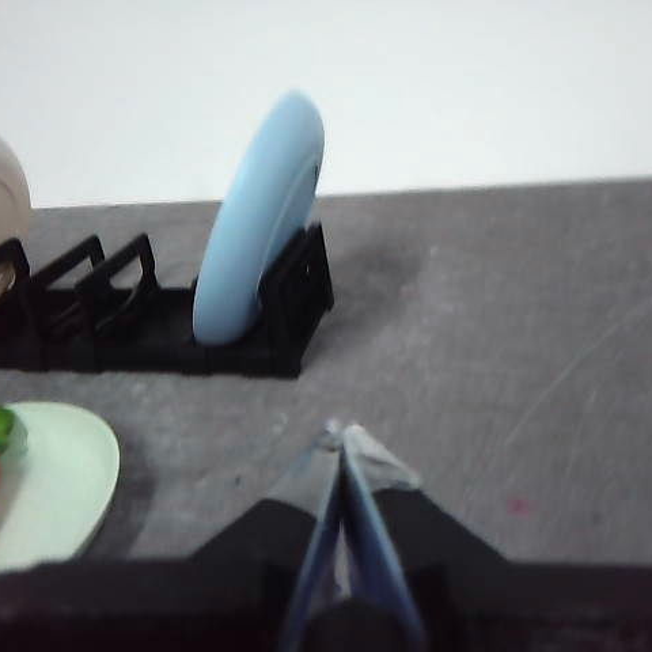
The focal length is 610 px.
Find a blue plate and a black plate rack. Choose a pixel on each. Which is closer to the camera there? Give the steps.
Blue plate: at (265, 209), depth ≈ 37.3 cm
Black plate rack: at (93, 325), depth ≈ 47.9 cm
Compare the depths: 37.3 < 47.9
Closer to the camera: blue plate
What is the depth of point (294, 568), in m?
0.075
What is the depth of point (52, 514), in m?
0.360
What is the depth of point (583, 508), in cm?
31.5
